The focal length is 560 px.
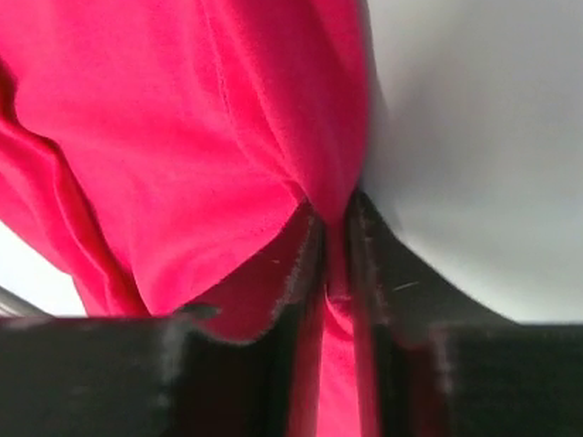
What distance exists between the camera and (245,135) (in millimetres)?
168

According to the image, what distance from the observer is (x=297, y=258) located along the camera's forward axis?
0.114 metres

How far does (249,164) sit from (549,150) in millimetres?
93

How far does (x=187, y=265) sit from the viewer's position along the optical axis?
8.63 inches

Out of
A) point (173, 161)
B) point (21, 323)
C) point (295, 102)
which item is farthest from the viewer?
point (173, 161)

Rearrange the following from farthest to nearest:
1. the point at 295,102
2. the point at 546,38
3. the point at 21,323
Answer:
the point at 295,102, the point at 546,38, the point at 21,323

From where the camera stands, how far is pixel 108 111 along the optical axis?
205 millimetres

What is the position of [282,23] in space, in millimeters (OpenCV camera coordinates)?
(-3, -52, 141)

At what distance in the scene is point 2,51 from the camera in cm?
23.4

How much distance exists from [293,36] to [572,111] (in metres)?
0.072

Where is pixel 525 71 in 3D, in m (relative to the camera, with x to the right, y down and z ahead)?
(0.050, -0.032, 0.113)

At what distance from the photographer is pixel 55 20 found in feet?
0.647

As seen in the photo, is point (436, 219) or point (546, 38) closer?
point (546, 38)

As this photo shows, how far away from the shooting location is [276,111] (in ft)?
0.489

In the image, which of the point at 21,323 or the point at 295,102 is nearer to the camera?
the point at 21,323

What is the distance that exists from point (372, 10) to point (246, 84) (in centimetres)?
4.7

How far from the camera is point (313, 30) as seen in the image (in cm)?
14.2

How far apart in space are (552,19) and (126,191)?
7.21 inches

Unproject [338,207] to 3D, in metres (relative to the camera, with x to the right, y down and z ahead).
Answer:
(0.013, -0.004, 0.154)

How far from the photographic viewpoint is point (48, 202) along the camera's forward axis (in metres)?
0.273

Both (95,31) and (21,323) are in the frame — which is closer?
(21,323)

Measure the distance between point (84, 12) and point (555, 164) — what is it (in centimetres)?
15.9

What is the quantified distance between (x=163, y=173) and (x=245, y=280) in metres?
0.121
